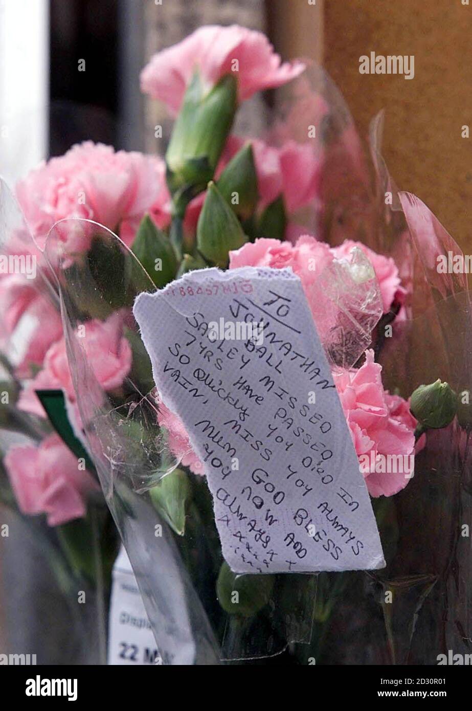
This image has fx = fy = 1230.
Q1. How far is the handwritten note card near (262, 420) away from the point at (403, 418) (m)? Format: JSON
A1. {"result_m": 0.053}

Q2. Need the farther of the handwritten note card near (262, 420) and the point at (397, 34) from the camera. Format: JSON
A2. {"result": "point at (397, 34)"}

Q3. Depth check: which is nearer the camera, the point at (439, 192) or the point at (260, 299)? Format: JSON
A3. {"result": "point at (260, 299)"}

Q4. Check: the point at (403, 418) nearer than 0.6 m to camera? Format: JSON
A4. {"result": true}

